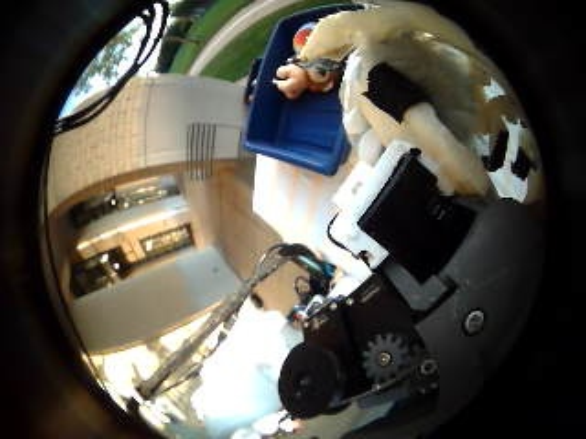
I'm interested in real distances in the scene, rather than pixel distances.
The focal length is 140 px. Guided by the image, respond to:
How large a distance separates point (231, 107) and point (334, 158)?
1466 mm

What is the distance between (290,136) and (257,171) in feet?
0.564

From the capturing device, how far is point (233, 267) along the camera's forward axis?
10.593 feet

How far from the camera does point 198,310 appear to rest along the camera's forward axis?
2266 mm

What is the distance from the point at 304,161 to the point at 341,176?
0.342 feet

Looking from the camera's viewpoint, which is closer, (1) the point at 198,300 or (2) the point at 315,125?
(2) the point at 315,125

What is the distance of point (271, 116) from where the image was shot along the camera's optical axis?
0.982ft

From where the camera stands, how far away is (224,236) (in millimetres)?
3027

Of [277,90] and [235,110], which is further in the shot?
[235,110]

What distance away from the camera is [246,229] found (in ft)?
7.181

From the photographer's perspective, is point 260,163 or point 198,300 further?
point 198,300

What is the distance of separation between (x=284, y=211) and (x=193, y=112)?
127.9 centimetres

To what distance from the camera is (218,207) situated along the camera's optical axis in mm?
2804

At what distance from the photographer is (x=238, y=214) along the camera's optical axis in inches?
87.64

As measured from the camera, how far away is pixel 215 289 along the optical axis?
2.816 m

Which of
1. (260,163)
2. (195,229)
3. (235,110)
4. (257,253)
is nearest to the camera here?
(260,163)

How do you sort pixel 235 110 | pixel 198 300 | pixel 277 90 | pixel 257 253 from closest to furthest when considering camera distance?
pixel 277 90 → pixel 235 110 → pixel 257 253 → pixel 198 300

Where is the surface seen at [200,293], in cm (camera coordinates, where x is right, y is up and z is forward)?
(-218.1, -185.5, 263.1)

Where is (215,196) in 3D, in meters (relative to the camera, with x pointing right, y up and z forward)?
(-1.701, 0.427, 2.803)

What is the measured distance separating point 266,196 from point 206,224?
4.301 m

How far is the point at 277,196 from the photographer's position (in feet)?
1.339

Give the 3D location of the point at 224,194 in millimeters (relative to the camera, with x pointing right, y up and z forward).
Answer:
(-1285, 401, 2448)

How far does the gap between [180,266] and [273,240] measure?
3477 millimetres
